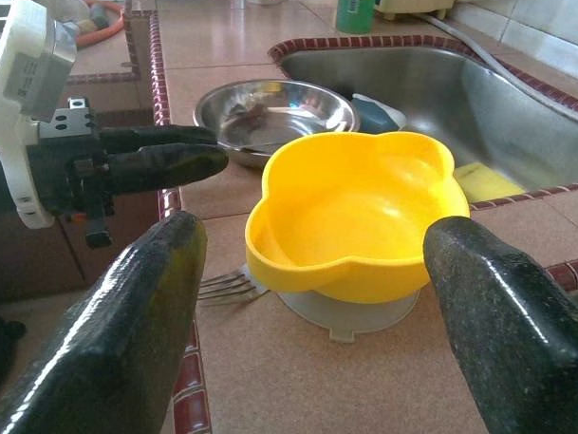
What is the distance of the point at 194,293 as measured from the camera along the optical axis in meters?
0.092

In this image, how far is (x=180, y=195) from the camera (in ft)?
0.965

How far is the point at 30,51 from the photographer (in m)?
0.170

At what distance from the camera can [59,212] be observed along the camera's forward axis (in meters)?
0.222

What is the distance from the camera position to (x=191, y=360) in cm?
19.4

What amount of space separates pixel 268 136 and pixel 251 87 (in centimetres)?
6.3

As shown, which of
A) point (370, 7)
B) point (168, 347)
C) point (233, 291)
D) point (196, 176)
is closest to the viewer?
point (168, 347)

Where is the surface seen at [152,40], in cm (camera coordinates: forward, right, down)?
(57.0, -20.7, -26.7)

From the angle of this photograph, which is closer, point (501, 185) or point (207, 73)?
point (207, 73)

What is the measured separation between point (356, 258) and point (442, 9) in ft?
2.373

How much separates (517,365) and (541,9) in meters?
0.698

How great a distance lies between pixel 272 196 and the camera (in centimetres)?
19.9

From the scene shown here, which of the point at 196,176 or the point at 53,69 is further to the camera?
the point at 196,176

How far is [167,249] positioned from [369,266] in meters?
0.104

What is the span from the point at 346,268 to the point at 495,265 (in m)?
0.095

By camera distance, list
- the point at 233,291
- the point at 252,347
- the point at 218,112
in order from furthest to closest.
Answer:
the point at 218,112
the point at 233,291
the point at 252,347

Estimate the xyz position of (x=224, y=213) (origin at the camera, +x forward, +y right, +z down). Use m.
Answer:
(0.279, -0.047, -0.003)

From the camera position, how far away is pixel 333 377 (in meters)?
0.190

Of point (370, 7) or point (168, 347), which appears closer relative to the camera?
point (168, 347)

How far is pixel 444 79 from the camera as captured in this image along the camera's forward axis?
0.639 m

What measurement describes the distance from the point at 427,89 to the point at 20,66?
2.071 ft

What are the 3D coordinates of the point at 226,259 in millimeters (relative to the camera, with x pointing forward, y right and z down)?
(246, -40, 27)

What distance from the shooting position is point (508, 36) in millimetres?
626
